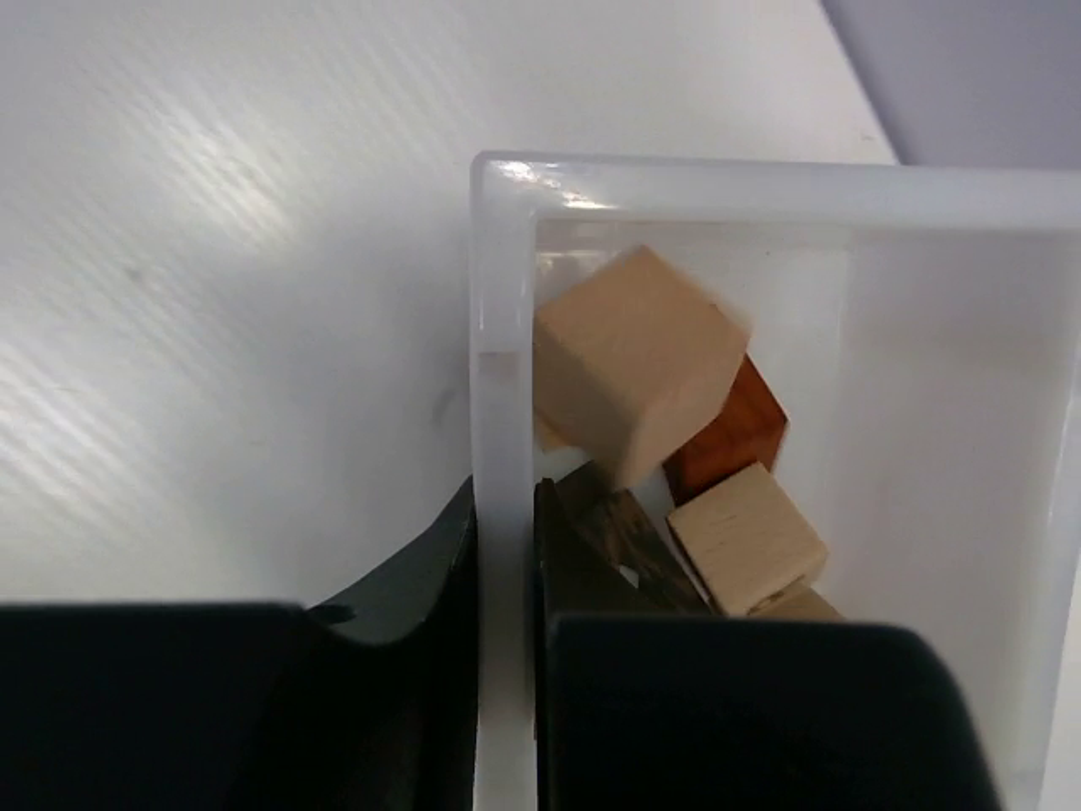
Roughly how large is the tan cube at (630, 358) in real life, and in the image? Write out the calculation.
Actual span ≈ 4.3 cm
Endpoints: (560, 433), (697, 288)
Span in the image = √((697 − 560)² + (433 − 288)²) = 199 px
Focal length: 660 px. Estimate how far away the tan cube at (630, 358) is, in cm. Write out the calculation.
Depth = focal length × actual span / span in the image = 660 × 4.3 / 199 = 14.3 cm
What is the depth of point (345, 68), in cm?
15.7
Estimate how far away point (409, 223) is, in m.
0.169
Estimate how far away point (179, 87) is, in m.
0.148
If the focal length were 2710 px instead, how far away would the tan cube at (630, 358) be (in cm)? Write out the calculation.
Depth = focal length × actual span / span in the image = 2710 × 4.3 / 199 = 58.6 cm
